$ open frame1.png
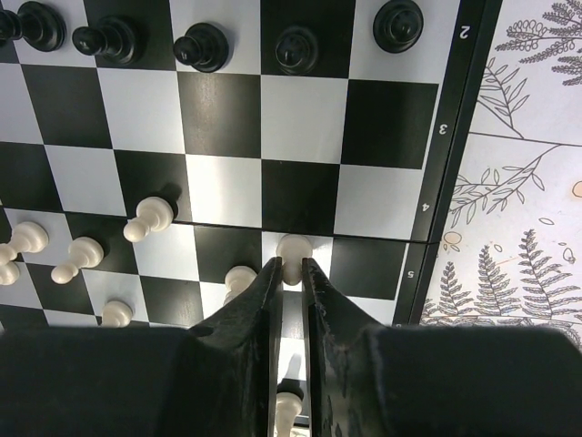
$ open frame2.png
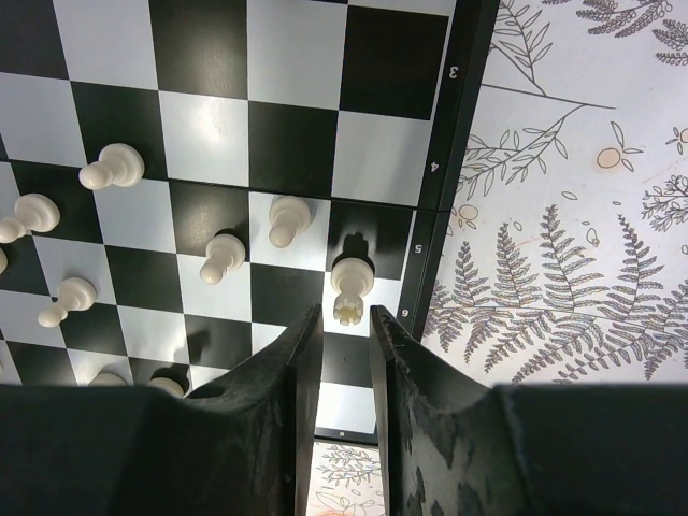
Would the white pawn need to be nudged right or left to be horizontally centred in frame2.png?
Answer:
right
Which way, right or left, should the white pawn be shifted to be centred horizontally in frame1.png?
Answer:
right
